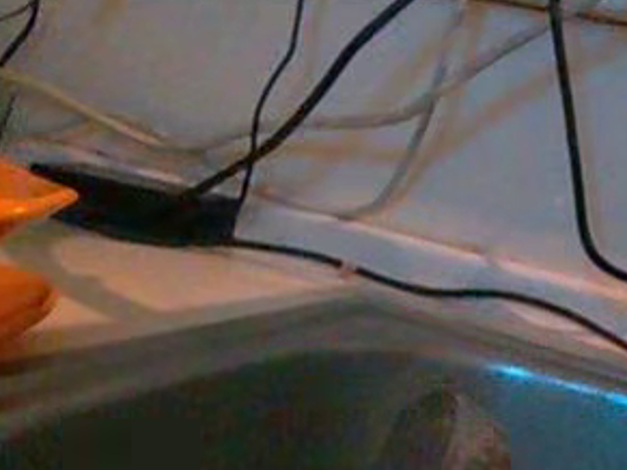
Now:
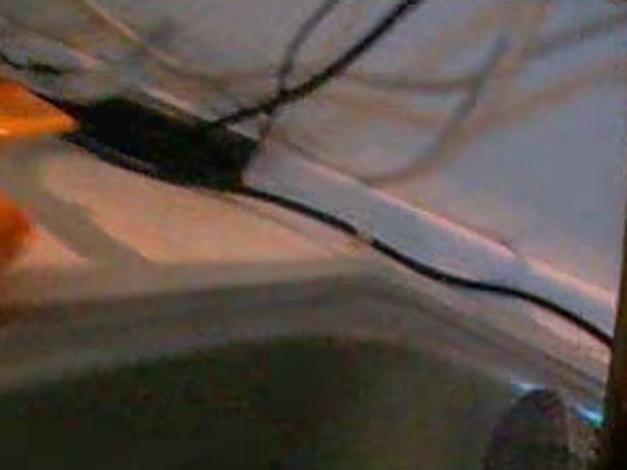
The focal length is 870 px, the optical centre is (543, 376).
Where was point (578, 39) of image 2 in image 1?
[508, 55]
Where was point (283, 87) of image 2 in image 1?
[254, 146]
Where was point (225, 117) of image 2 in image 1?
[206, 182]
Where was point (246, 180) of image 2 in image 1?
[237, 234]
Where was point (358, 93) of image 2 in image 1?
[324, 139]
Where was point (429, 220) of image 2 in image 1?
[405, 242]
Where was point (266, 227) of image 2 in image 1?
[258, 272]
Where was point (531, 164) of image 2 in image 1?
[486, 175]
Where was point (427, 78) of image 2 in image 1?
[381, 115]
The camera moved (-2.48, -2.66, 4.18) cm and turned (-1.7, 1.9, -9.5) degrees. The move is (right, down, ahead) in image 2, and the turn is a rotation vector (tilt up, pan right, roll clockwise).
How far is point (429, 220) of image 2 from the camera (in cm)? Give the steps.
In image 1: (405, 242)
Lens distortion: small
Corrected for the turn = (405, 242) rotated by (1.7, -1.9, 9.5) degrees = (401, 191)
Parallax in y = 191 − 220 = -29 px
Pixels from centre = 191 − 376 = -185 px
Depth = (focal length × move down − pixels from centre × move ahead) / parallax = (870 × (-2.66) − (-185) × 4.18) / (-29) = (-2314.2 − (-773.3)) / (-29) = -1540.9 / (-29) = 53.1 cm
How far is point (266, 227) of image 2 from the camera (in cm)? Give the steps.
In image 1: (258, 272)
Lens distortion: small
Corrected for the turn = (258, 272) rotated by (1.7, -1.9, 9.5) degrees = (248, 196)
Parallax in y = 196 − 227 = -31 px
Pixels from centre = 196 − 376 = -180 px
Depth = (focal length × move down − pixels from centre × move ahead) / parallax = (870 × (-2.66) − (-180) × 4.18) / (-31) = (-2314.2 − (-752.4)) / (-31) = -1561.8 / (-31) = 50.4 cm
